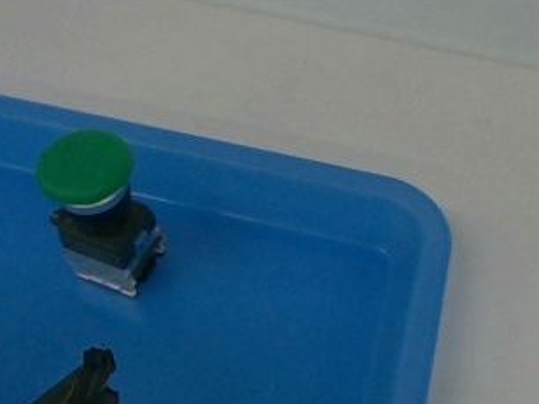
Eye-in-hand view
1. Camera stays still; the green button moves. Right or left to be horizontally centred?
right
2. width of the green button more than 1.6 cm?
yes
